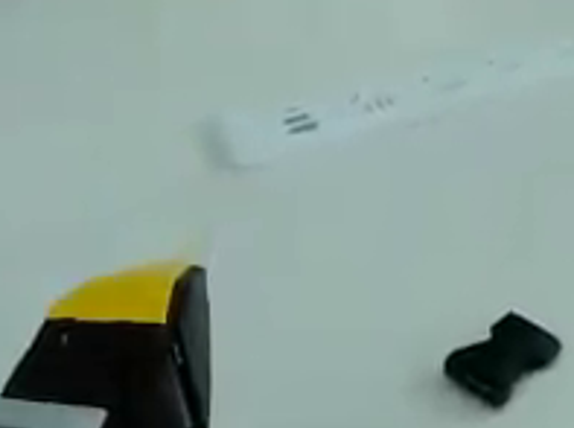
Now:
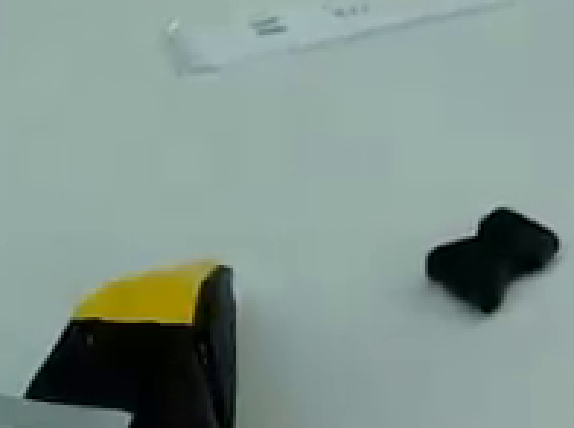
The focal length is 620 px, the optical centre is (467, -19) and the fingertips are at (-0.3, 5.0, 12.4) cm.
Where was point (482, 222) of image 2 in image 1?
[494, 326]
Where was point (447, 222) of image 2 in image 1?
[461, 324]
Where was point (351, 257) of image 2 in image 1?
[374, 356]
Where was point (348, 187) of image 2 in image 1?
[372, 290]
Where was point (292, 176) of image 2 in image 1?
[321, 277]
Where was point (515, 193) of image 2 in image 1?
[525, 301]
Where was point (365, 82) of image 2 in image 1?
[389, 182]
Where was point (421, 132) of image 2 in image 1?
[439, 235]
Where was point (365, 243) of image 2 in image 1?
[382, 341]
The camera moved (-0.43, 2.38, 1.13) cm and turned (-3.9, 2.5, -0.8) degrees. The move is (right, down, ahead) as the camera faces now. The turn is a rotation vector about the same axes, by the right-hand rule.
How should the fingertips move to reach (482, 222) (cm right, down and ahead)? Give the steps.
In image 1: (494, 326)
Lens distortion: too large to triangulate
Depth by eye ≈ 14.4 cm
Right of the camera ≈ 0.4 cm
Down from the camera ≈ 5.9 cm
From the fingertips = (right, down, depth) - fingertips = (0.4, 5.9, 14.4) - (-0.3, 5.0, 12.4) = (0.7, 0.9, 2.0) cm
Between the fingers? no
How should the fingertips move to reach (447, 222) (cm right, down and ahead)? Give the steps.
In image 1: (461, 324)
Lens distortion: too large to triangulate
Depth by eye ≈ 15.4 cm
Right of the camera ≈ -0.5 cm
Down from the camera ≈ 6.3 cm
From the fingertips = (right, down, depth) - fingertips = (-0.5, 6.3, 15.4) - (-0.3, 5.0, 12.4) = (-0.2, 1.3, 3.0) cm
Between the fingers? no
